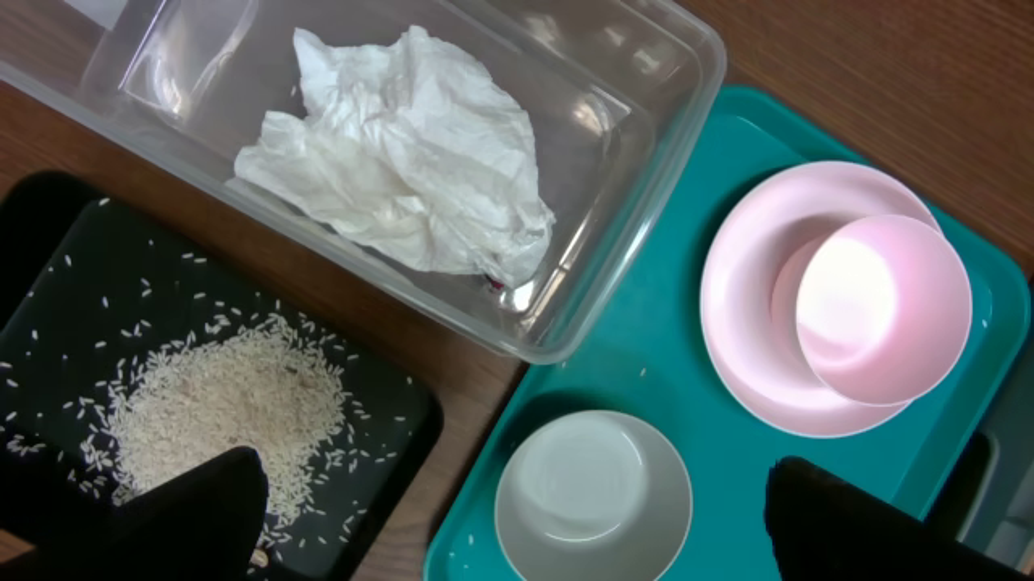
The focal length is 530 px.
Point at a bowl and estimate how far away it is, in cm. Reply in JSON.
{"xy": [593, 494], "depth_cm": 35.7}
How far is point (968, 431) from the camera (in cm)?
37.6
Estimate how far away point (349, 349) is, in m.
0.339
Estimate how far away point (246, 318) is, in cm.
33.1
